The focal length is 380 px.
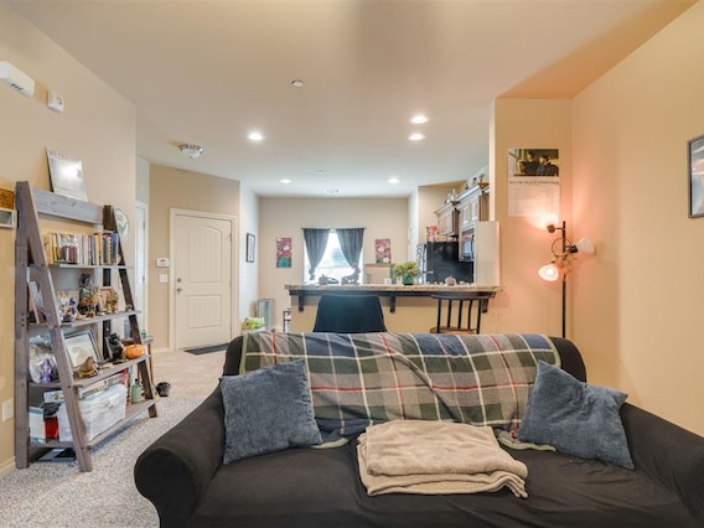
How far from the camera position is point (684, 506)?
4.24ft

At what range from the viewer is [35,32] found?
237 cm

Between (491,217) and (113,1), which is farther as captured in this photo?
(491,217)

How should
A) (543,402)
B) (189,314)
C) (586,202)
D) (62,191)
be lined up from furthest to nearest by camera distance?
(189,314), (586,202), (62,191), (543,402)

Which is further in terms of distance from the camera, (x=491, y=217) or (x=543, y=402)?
(x=491, y=217)

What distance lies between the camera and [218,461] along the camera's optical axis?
1497 mm

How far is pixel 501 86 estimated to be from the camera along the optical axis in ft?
10.2

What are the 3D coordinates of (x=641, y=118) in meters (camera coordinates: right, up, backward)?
(1.93, 0.97, -2.58)

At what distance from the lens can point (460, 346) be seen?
6.74 ft

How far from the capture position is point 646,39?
2509 mm

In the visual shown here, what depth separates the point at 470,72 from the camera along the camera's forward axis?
289 cm

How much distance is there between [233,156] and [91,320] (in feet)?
9.87

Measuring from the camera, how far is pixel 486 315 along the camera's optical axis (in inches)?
133

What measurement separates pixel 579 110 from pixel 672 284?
169 centimetres

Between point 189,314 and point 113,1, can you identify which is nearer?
point 113,1

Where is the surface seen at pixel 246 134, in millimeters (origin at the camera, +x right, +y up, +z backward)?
(-1143, 1394, -4106)

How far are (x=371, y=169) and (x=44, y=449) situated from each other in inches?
181

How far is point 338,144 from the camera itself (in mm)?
4448

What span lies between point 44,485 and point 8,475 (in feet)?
0.94

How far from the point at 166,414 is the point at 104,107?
254 cm

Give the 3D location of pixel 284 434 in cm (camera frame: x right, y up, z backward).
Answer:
(-29, -73, -163)

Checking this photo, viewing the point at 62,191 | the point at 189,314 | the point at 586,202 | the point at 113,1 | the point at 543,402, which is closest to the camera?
the point at 543,402

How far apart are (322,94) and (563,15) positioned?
1.77 metres
